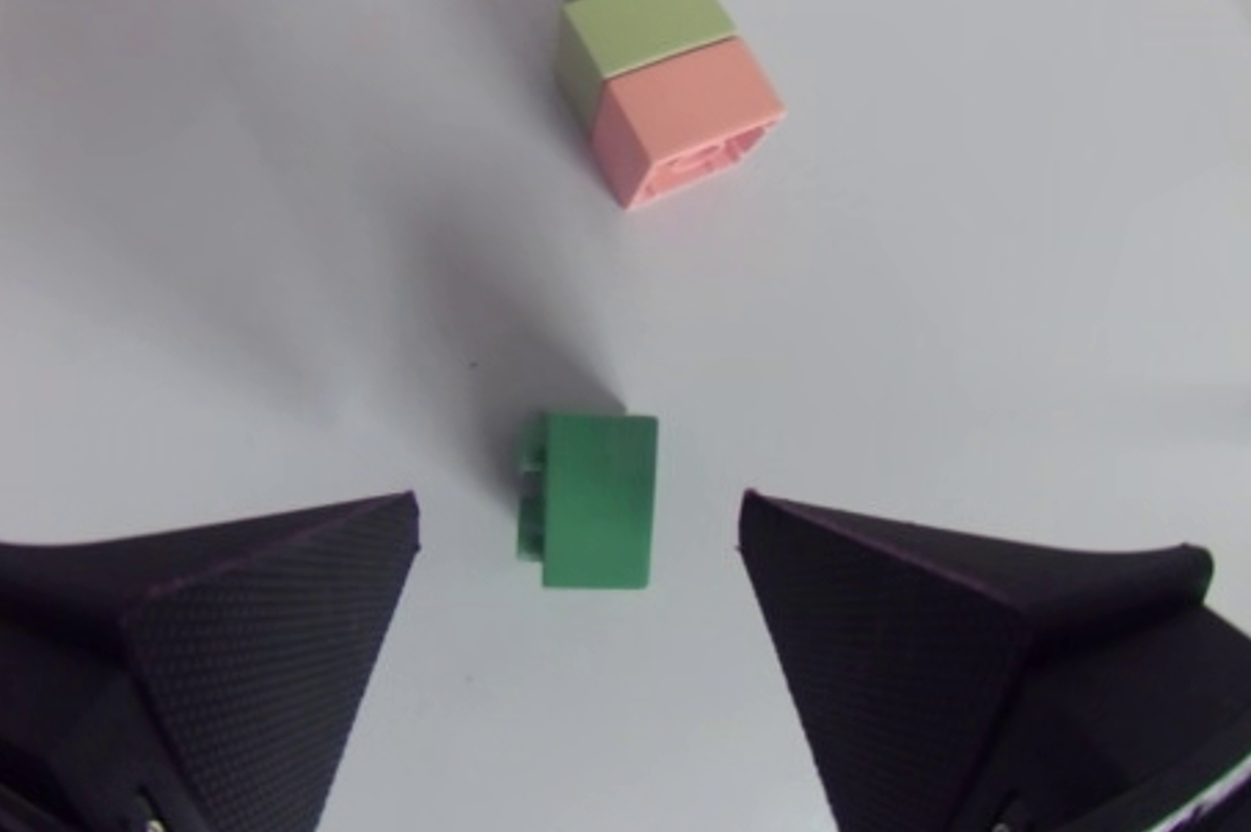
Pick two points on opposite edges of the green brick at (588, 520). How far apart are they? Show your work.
Real span ≈ 3.1 cm
Edge pixels: (588, 414), (588, 588)
Span in pixels = 588 − 414 = 174 px
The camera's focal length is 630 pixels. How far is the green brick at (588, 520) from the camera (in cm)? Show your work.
Depth = focal length × real span ÷ span in pixels = 630 × 3.1 ÷ 174 = 11.2 cm
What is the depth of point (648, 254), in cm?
14.1
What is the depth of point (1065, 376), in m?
0.151
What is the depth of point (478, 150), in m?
0.139
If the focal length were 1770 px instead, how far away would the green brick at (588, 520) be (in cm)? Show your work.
Depth = focal length × real span ÷ span in pixels = 1770 × 3.1 ÷ 174 = 31.5 cm
